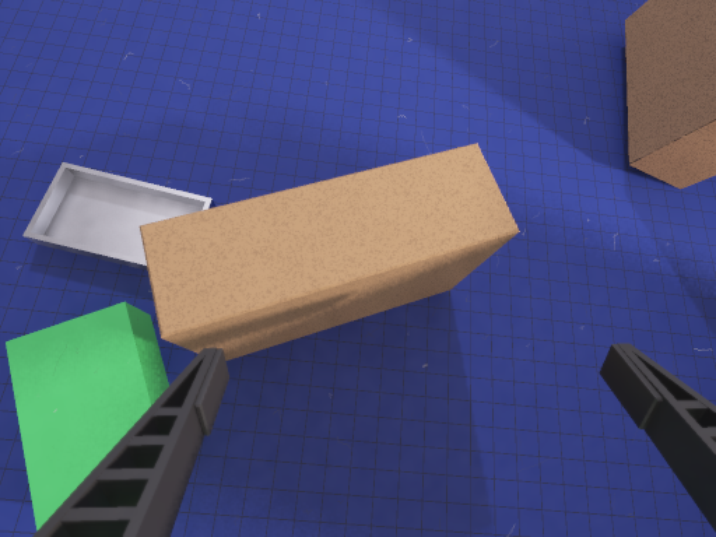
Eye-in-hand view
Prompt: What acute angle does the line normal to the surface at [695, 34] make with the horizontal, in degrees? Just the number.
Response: 14

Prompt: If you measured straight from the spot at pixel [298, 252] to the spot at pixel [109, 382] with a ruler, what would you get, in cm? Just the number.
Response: 10

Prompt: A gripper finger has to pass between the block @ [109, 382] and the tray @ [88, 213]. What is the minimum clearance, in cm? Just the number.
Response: 2

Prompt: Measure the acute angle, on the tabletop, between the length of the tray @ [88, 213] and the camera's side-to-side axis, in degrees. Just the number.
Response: 13

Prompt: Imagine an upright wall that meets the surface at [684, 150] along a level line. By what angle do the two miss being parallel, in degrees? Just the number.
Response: 0

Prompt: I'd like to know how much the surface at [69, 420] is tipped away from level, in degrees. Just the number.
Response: 0

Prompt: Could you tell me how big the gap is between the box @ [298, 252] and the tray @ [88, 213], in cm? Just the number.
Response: 1

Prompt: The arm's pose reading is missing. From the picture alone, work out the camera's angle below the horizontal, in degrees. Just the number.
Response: 71

